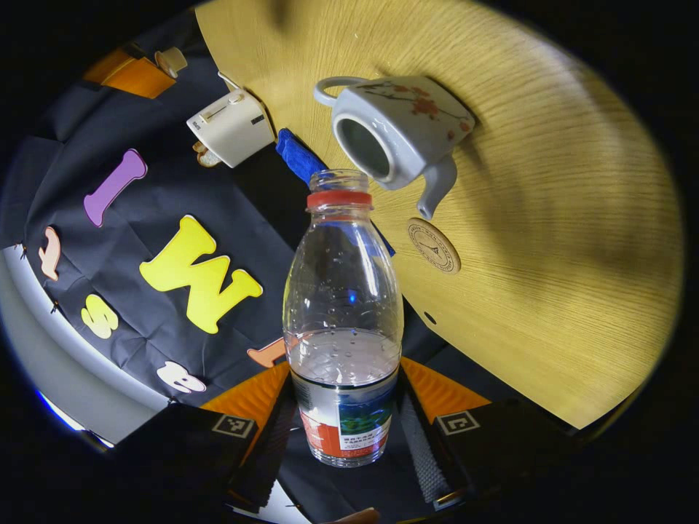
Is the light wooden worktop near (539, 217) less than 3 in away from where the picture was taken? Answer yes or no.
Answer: no
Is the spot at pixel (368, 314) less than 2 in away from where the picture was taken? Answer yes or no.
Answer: no
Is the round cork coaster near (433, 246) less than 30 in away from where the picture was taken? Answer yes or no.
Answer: yes
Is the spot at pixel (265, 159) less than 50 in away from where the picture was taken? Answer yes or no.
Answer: yes
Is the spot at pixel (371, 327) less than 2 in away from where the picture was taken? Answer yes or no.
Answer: no
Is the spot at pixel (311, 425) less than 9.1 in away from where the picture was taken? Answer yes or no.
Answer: yes
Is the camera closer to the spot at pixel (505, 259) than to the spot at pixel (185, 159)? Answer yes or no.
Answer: yes
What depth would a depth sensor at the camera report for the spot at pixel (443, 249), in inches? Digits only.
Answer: 13.9
